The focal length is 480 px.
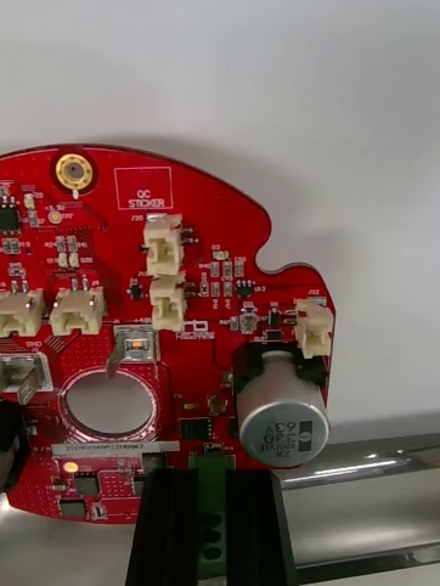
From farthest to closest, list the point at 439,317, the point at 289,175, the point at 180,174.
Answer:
the point at 439,317 → the point at 289,175 → the point at 180,174

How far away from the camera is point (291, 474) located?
153 millimetres

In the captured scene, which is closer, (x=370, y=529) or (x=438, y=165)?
(x=438, y=165)

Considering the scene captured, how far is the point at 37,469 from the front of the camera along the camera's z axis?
0.364ft

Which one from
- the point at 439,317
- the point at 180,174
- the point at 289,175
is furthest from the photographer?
the point at 439,317

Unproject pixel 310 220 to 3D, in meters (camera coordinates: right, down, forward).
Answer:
(0.021, -0.017, 0.109)

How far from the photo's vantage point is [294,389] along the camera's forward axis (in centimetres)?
8.8

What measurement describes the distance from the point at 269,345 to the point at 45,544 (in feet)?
0.31

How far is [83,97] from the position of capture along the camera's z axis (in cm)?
8.8

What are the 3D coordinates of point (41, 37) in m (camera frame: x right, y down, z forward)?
(-0.032, -0.045, 0.081)

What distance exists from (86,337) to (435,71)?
0.287 feet

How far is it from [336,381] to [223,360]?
5.4 centimetres

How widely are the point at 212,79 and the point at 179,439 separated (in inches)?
3.01

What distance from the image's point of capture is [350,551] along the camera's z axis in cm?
14.1

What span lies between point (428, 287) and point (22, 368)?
3.91 inches

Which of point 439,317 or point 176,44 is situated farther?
point 439,317

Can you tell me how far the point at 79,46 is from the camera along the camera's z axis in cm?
8.3

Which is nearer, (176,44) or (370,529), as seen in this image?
(176,44)

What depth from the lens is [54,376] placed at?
0.10 metres

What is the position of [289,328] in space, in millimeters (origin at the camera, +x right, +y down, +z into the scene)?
(14, 7, 96)

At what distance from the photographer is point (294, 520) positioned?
0.14m

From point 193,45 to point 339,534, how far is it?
136 millimetres

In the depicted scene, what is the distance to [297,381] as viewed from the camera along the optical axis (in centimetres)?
9.0
